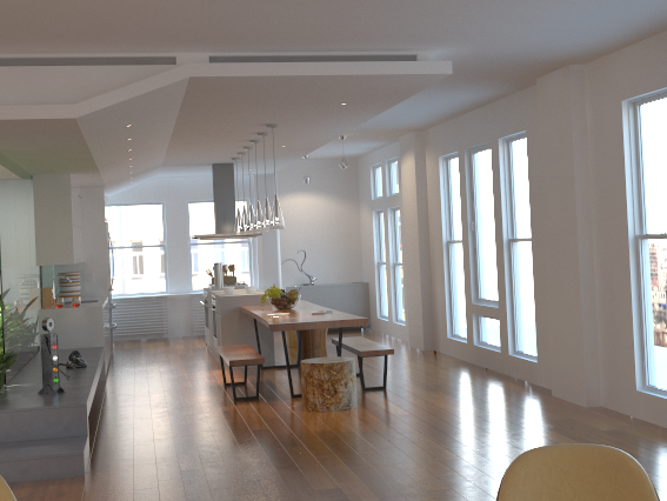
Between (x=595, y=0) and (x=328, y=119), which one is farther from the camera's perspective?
(x=328, y=119)

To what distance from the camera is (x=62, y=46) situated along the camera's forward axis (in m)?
6.59

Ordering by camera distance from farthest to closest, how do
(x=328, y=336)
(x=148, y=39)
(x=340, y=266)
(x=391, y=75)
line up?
(x=340, y=266)
(x=328, y=336)
(x=391, y=75)
(x=148, y=39)

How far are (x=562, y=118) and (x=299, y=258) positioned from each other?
8.59 m

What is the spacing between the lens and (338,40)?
6765 mm

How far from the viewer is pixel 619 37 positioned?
7.05m

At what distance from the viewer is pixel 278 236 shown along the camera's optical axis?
54.4ft

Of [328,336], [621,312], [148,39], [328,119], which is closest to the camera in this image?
[148,39]

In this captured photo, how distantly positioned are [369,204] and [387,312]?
5.60 feet

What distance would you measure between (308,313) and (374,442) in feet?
10.4

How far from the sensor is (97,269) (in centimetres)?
1391

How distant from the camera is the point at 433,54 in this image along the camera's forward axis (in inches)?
293

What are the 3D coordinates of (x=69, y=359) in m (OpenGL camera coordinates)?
(-2.35, -0.97, -9.43)

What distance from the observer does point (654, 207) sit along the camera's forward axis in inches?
292

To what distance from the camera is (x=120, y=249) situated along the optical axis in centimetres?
1662

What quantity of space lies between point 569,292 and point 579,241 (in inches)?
18.0

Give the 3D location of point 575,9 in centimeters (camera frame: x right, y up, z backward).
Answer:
(144, 143, -612)

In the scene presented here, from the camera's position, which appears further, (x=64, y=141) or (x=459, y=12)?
(x=64, y=141)

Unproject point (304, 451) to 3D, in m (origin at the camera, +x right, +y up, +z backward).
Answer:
(-0.20, -1.35, -7.06)

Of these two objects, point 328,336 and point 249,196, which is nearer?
point 328,336

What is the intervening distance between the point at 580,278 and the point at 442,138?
4197 mm

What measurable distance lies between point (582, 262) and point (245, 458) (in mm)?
3100

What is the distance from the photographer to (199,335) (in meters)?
16.7
